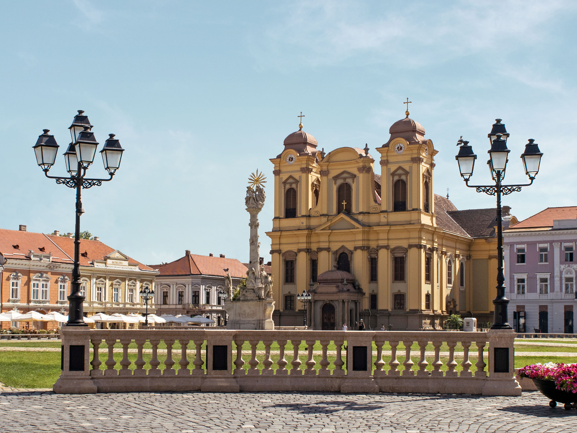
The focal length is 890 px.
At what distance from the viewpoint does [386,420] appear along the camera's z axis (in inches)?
483

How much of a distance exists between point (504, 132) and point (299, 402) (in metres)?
6.99

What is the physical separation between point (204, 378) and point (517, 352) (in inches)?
783

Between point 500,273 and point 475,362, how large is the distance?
1.74 m

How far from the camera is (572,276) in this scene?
236 feet

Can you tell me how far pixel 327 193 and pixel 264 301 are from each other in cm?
3872

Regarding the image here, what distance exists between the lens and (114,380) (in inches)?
623

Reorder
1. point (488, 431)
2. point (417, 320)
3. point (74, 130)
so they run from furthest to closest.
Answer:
point (417, 320) → point (74, 130) → point (488, 431)

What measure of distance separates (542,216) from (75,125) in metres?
63.6

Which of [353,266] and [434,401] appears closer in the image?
[434,401]

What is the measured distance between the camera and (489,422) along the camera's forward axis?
12154 mm

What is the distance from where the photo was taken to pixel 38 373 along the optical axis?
20.9 metres

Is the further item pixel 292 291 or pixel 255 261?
pixel 292 291

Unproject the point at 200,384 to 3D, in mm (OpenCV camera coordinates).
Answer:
(-1559, 2962, 15787)

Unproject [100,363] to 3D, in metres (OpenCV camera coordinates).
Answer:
(-3.50, 2.75, 16.65)

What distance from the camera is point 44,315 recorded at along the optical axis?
58156 millimetres

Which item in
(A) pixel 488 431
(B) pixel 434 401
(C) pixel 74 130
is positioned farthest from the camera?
(C) pixel 74 130

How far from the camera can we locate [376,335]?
15956 mm

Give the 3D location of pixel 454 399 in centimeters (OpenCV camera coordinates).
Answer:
(278, 306, 1494)

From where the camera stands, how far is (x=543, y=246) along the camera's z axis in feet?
240

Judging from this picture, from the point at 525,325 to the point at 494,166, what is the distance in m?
58.7

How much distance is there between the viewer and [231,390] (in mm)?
15790
